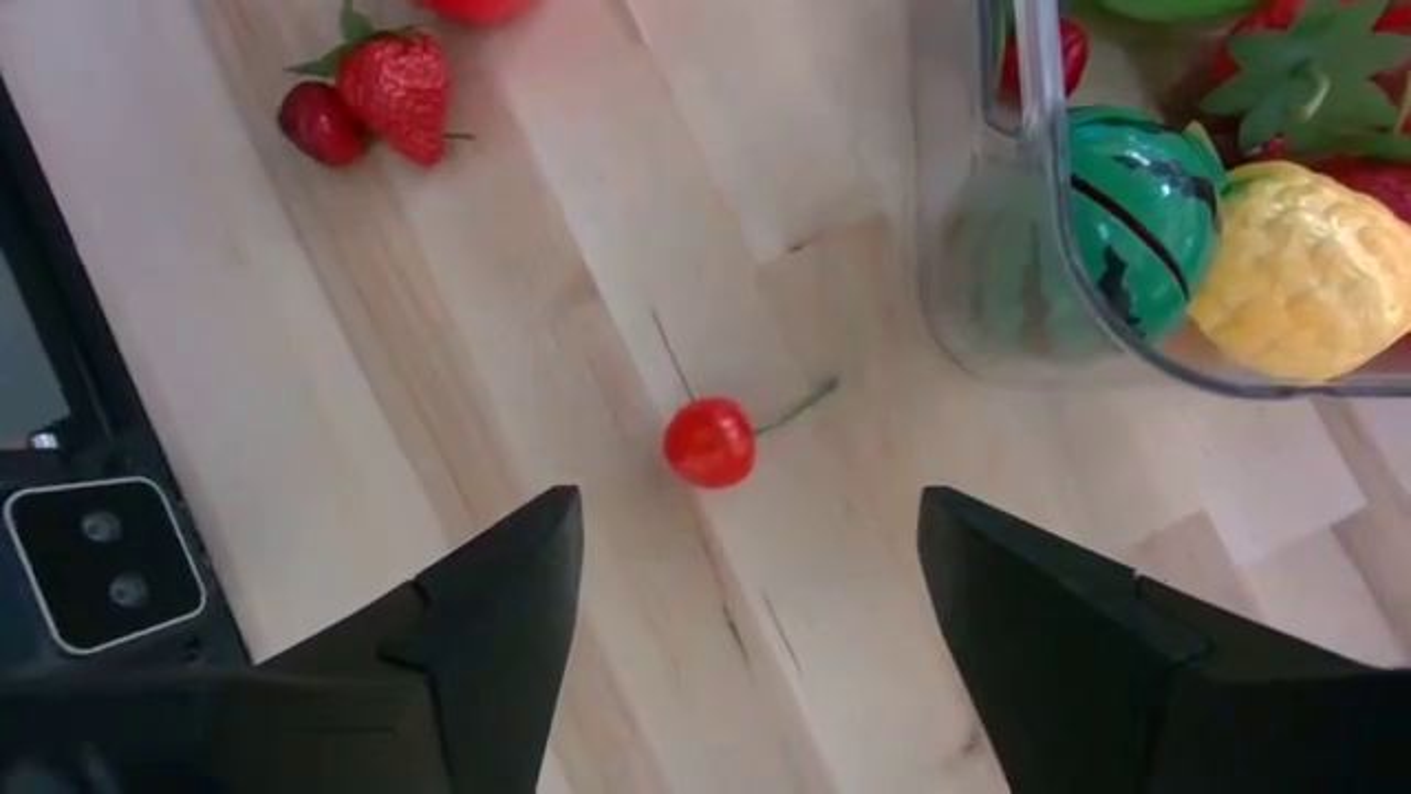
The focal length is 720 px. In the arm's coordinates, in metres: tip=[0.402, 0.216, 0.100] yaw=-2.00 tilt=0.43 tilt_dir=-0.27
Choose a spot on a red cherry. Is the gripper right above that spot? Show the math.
Red cherry: at (706, 442)
Going straight down, the gripper lands at: (767, 482)
Offset right in the picture: about -0.017 m
Offset up in the picture: about 0.012 m
Picture right, in the arm's axes = (cos(yaw), sin(yaw)) = (cos(-2.00), sin(-2.00)) = (-0.416, -0.909)
Picture up, in the arm's axes = (-sin(yaw), cos(yaw)) = (0.909, -0.416)
Move = offset right * picture right + offset up * picture up = -0.017 * (-0.416, -0.909) + 0.012 * (0.909, -0.416) = (0.018, 0.010) m
Goal = tip + move = (0.402, 0.216) + (0.018, 0.010) = (0.420, 0.226) m
Length of the move = sqrt(0.018^2 + 0.010^2) = 0.021 m
Lined up (within 0.02 m)? 0.021 >= 0.02, so no
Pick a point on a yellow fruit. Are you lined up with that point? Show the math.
Yellow fruit: at (1301, 279)
Going straight down, the gripper lands at: (767, 482)
Offset right in the picture: about 0.125 m
Offset up in the picture: about 0.049 m
Picture right, in the arm's axes = (cos(yaw), sin(yaw)) = (cos(-2.00), sin(-2.00)) = (-0.416, -0.909)
Picture up, in the arm's axes = (-sin(yaw), cos(yaw)) = (0.909, -0.416)
Move = offset right * picture right + offset up * picture up = 0.125 * (-0.416, -0.909) + 0.049 * (0.909, -0.416) = (-0.007, -0.134) m
Goal = tip + move = (0.402, 0.216) + (-0.007, -0.134) = (0.395, 0.082) m
Length of the move = sqrt((-0.007)^2 + (-0.134)^2) = 0.134 m
Lined up (within 0.02 m)? 0.134 >= 0.02, so no
